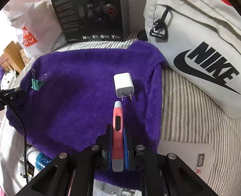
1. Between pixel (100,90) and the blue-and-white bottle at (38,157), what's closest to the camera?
blue-and-white bottle at (38,157)
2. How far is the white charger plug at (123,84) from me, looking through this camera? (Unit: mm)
149
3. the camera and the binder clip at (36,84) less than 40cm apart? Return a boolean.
true
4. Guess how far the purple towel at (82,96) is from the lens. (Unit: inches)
7.0
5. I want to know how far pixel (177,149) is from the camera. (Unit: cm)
11.8
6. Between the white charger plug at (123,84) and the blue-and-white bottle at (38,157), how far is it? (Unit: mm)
172
